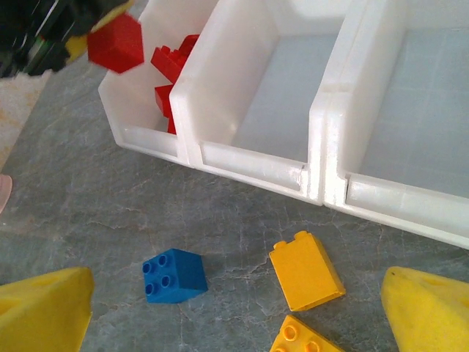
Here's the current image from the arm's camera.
1. Shift needed to aim at the red lego at [115, 42], excluding any forward motion? Use a full sentence.
The sideways and vertical offset from the gripper's axis to the red lego at [115, 42] is 0.075m left and 0.069m up.
2. How far past the fingertips, in the pointing direction, is the orange lego at [306, 270]? Use a full sentence.
In the pointing direction, the distance still to close between the jaws and the orange lego at [306, 270] is 0.065m.
3. Is my end effector aligned on the blue lego at [174, 276] inside 0.04m? Answer yes or no.
no
4. Still short of the bins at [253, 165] after the jaws advance 0.06m straight ahead? Answer yes or no.
yes
5. How far do I shift left or right to line up with the orange lego at [306, 270]? Use a full sentence.
The side offset from the fingertips to the orange lego at [306, 270] works out to 0.042m right.
6. Estimate the distance from the camera to the red lego at [115, 42]. Use a full sentence.
From the viewpoint of this photo, the red lego at [115, 42] is 0.175m away.
7. What's the left-right separation from the fingertips to the bins? Use a full sentence.
The lateral move that lines the hand up with the bins is 0.011m right.
8. What forward distance along the gripper's pointing direction separates the fingertips from the blue lego at [174, 276]? Use a full sentence.
Only counting the approach direction, the blue lego at [174, 276] is forward of the fingertip plane by 0.088m.
